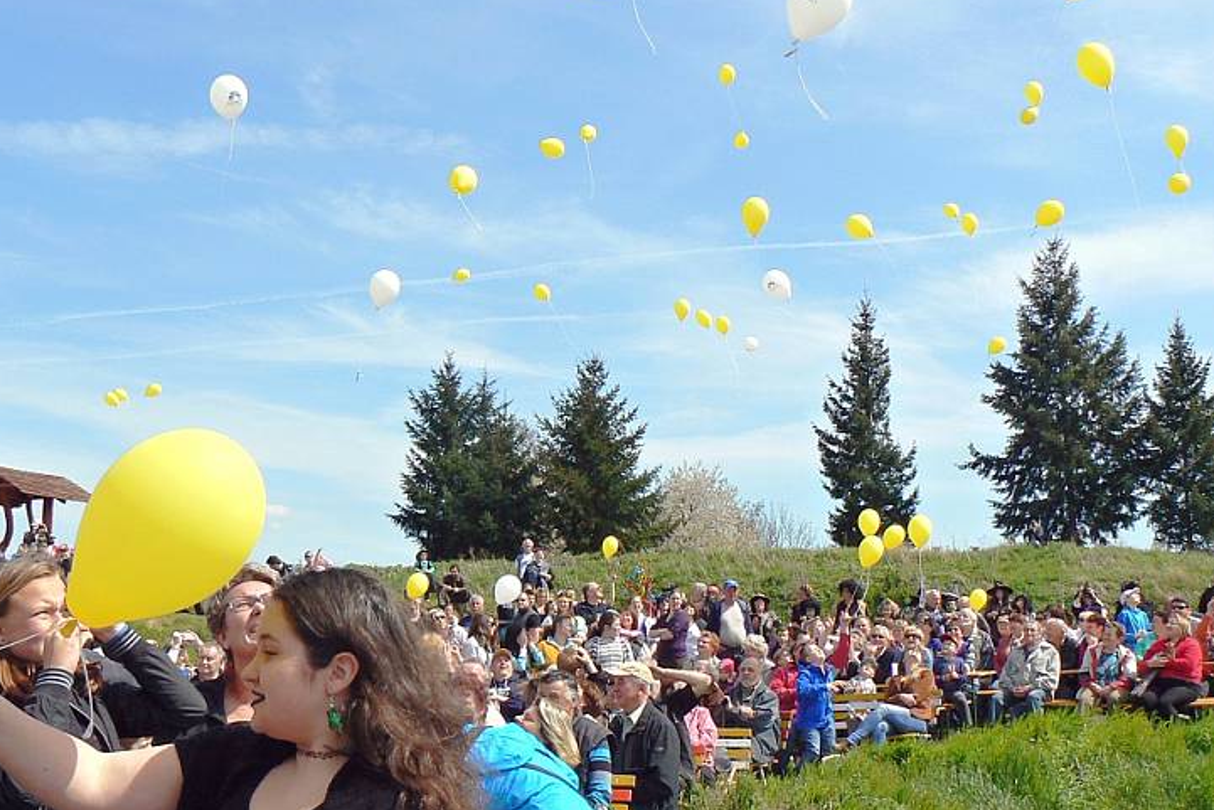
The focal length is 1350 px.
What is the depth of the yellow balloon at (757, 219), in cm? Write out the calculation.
Edge pixels: (755, 196), (755, 236)
True size: about 36.6 cm
Apparent size = 236 - 196 = 40 px
Depth = focal length * true size / apparent size = 1350 * 36.6 / 40 = 1235.2 cm
